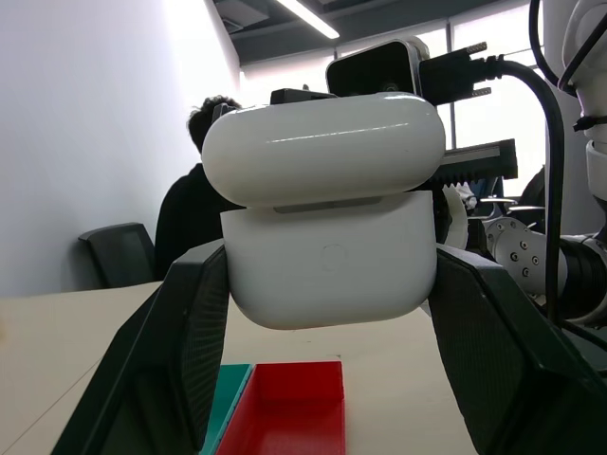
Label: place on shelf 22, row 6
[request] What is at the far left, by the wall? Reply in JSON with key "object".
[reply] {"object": "chair"}
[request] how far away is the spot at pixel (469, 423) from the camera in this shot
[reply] Around 73 millimeters.
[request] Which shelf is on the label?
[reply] Shelf 22
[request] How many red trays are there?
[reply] There is one red tray.
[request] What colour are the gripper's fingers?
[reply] Black
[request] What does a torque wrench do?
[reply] It tightens a fastener to a set torque.
